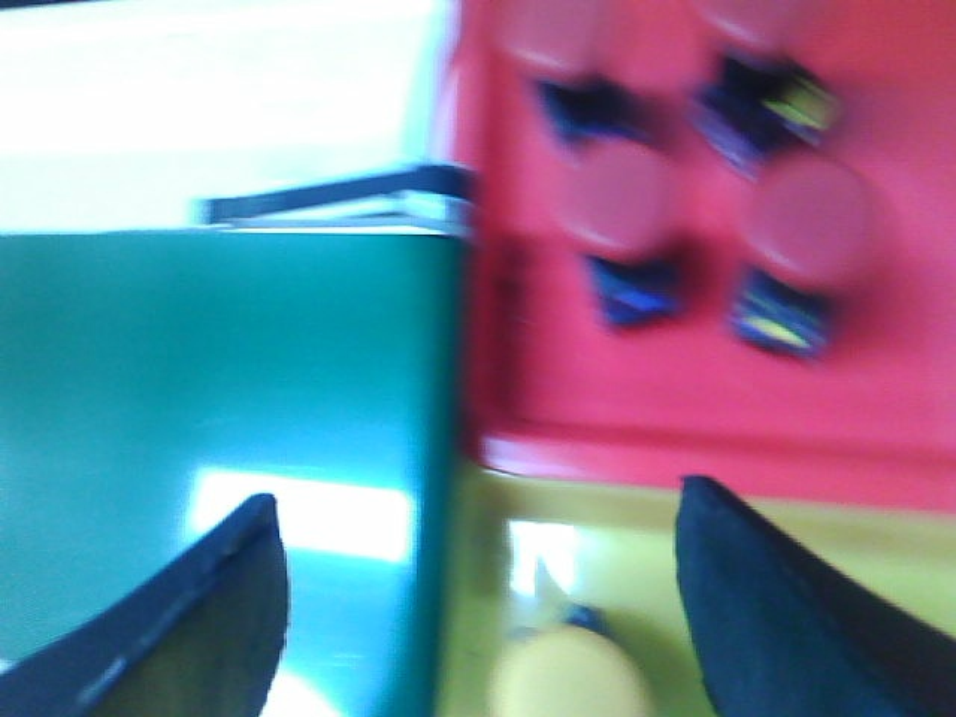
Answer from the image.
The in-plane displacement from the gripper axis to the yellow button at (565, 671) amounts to 0.8 inches right and 2.9 inches down.
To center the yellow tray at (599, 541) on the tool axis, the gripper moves 1.7 inches right and 3.6 inches down.
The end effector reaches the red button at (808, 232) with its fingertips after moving 3.5 inches right, 1.0 inches up and 4.2 inches forward.
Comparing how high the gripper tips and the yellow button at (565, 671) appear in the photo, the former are higher.
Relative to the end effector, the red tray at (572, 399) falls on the right.
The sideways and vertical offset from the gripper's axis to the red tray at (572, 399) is 1.4 inches right and 2.0 inches down.
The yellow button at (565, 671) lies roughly 3.6 inches from the fingertips.
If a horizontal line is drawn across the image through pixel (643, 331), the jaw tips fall below it.
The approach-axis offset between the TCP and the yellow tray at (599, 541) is 5.1 inches.
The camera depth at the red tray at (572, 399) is 11.2 inches.
